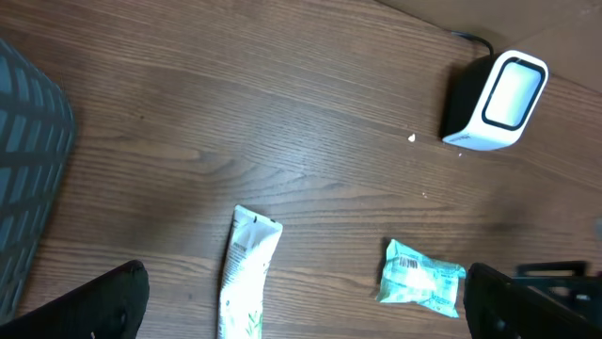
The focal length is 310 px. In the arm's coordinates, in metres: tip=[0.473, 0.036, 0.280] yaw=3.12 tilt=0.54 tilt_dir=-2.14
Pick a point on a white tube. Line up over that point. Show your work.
White tube: pixel (256, 230)
Going straight down, the gripper lands at: (230, 198)
Gap right in the image: about 0.026 m
Gap up in the image: about -0.031 m
Image right, in the arm's axes = (cos(yaw), sin(yaw)) = (cos(3.12), sin(3.12)) = (-1.000, 0.022)
Image up, in the arm's axes = (-sin(yaw), cos(yaw)) = (-0.022, -1.000)
Move = gap right * image right + gap up * image up = 0.026 * (-1.000, 0.022) + (-0.031) * (-0.022, -1.000) = (-0.025, 0.032) m
Target = tip + move = (0.473, 0.036) + (-0.025, 0.032) = (0.448, 0.068) m
Length of the move = sqrt((-0.025)^2 + 0.032^2) = 0.041 m
Lined up already (within 0.02 m)? 0.041 >= 0.02, so no
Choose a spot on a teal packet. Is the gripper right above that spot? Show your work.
Teal packet: pixel (420, 278)
Going straight down, the gripper lands at: (230, 198)
Gap right in the image: about 0.251 m
Gap up in the image: about -0.109 m
Image right, in the arm's axes = (cos(yaw), sin(yaw)) = (cos(3.12), sin(3.12)) = (-1.000, 0.022)
Image up, in the arm's axes = (-sin(yaw), cos(yaw)) = (-0.022, -1.000)
Move = gap right * image right + gap up * image up = 0.251 * (-1.000, 0.022) + (-0.109) * (-0.022, -1.000) = (-0.249, 0.115) m
Target = tip + move = (0.473, 0.036) + (-0.249, 0.115) = (0.224, 0.151) m
Length of the move = sqrt((-0.249)^2 + 0.115^2) = 0.274 m
Lined up (within 0.02 m)? 0.274 >= 0.02, so no
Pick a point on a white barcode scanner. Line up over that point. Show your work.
White barcode scanner: pixel (499, 89)
Going straight down, the gripper lands at: (230, 198)
Gap right in the image: about 0.322 m
Gap up in the image: about 0.140 m
Image right, in the arm's axes = (cos(yaw), sin(yaw)) = (cos(3.12), sin(3.12)) = (-1.000, 0.022)
Image up, in the arm's axes = (-sin(yaw), cos(yaw)) = (-0.022, -1.000)
Move = gap right * image right + gap up * image up = 0.322 * (-1.000, 0.022) + 0.140 * (-0.022, -1.000) = (-0.325, -0.133) m
Target = tip + move = (0.473, 0.036) + (-0.325, -0.133) = (0.148, -0.097) m
Length of the move = sqrt((-0.325)^2 + (-0.133)^2) = 0.351 m
Lined up already (within 0.02 m)? 0.351 >= 0.02, so no
